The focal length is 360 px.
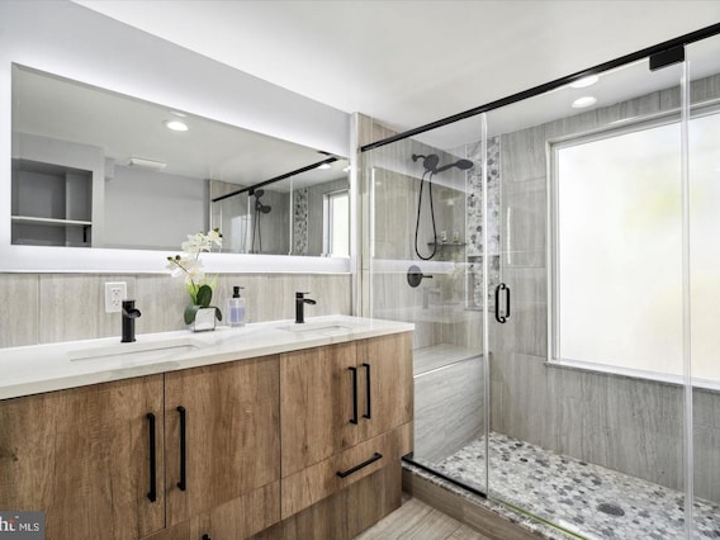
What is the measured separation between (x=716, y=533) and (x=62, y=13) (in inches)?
138

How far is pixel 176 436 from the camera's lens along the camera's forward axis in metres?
1.17

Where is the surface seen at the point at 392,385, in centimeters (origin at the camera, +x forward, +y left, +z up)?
(193, -17, -62)

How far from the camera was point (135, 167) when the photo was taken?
164 cm

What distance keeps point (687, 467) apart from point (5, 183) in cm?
294

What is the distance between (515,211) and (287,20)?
1.56 meters

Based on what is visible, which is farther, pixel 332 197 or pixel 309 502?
pixel 332 197

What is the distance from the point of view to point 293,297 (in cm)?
219

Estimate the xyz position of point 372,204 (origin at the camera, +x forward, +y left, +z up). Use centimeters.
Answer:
(258, -9, 47)

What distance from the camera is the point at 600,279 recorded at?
2.11 metres

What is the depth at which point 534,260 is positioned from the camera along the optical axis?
2115 millimetres

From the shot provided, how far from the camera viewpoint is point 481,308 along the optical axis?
2.15 m

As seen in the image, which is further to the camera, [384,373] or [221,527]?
[384,373]

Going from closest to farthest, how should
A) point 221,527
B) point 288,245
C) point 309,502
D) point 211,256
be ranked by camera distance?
point 221,527 → point 309,502 → point 211,256 → point 288,245

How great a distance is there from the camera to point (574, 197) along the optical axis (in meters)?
2.13

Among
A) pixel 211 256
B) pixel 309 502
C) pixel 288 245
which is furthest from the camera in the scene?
pixel 288 245

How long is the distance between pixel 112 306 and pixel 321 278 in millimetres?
1154

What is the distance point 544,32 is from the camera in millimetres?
1706

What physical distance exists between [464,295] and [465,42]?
1410 mm

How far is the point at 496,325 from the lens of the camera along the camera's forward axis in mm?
2148

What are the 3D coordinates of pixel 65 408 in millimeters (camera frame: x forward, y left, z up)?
(983, 802, -378)

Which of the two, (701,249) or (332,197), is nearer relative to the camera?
(701,249)

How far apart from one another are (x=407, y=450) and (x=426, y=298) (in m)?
0.97
